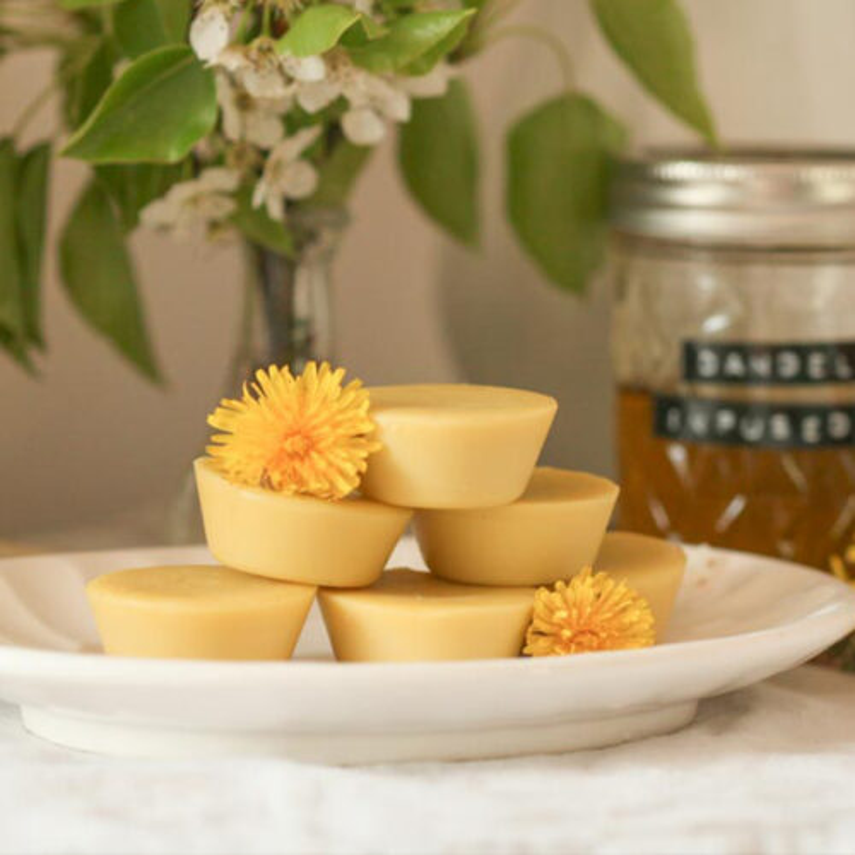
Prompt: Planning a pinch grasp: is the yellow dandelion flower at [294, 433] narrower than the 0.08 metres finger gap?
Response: Yes.

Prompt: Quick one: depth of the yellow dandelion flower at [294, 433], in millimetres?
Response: 534 millimetres.

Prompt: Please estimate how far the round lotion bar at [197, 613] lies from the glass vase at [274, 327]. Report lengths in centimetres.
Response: 21.0 centimetres.

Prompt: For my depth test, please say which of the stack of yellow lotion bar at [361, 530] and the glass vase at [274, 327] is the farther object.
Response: The glass vase.

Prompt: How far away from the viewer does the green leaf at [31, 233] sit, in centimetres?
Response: 70.5 centimetres.

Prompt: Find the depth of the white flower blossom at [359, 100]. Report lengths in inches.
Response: 25.4 inches.

